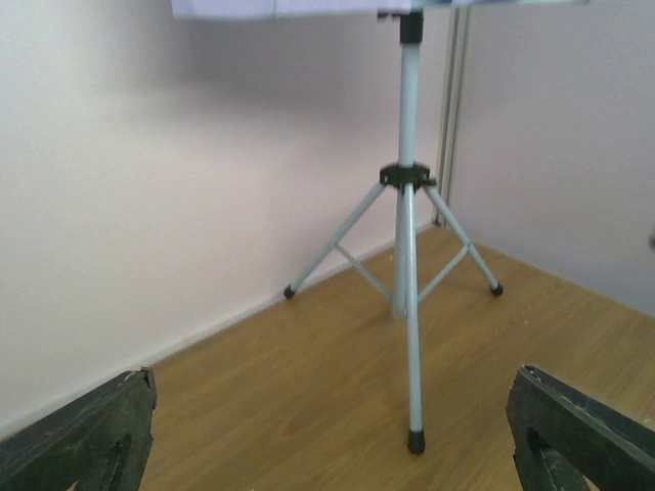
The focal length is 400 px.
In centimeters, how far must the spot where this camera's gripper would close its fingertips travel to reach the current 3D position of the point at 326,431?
43.5

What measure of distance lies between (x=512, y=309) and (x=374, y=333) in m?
0.238

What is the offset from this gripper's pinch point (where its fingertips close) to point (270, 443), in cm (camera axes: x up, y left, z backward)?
(-19.7, 6.7, -38.1)

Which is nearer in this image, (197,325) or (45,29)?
(45,29)

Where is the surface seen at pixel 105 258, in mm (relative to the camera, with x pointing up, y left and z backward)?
(-11, 292, -529)

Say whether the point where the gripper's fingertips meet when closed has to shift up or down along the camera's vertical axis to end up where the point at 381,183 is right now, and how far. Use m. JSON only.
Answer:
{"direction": "up", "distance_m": 0.120}

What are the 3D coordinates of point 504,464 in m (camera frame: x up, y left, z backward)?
(-0.238, -0.197, -0.440)

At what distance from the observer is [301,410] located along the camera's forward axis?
514mm

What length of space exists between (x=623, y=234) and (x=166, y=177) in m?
0.728

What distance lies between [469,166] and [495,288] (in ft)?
1.003

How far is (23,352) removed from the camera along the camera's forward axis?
507 millimetres

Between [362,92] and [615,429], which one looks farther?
[362,92]

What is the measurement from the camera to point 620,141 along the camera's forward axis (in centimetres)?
62.2

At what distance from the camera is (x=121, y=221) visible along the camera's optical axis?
52.3 centimetres

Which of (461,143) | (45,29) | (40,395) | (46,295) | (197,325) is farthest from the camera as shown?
(461,143)

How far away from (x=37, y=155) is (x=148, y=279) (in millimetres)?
212

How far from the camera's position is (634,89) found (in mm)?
587

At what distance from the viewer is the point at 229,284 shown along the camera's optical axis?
0.670 metres

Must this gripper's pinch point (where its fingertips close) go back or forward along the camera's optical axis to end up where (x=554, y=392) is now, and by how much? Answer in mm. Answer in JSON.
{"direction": "back", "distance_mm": 19}

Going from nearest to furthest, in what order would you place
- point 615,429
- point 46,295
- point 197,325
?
point 615,429, point 46,295, point 197,325

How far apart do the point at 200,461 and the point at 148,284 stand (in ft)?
0.834

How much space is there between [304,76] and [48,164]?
365 millimetres

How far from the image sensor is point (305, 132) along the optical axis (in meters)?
0.651

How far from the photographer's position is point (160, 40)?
1.549 ft

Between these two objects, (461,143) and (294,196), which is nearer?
(294,196)

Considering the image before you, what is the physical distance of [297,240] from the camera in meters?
0.728

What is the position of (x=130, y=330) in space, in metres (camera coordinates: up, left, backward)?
(-0.120, 0.289, -0.590)
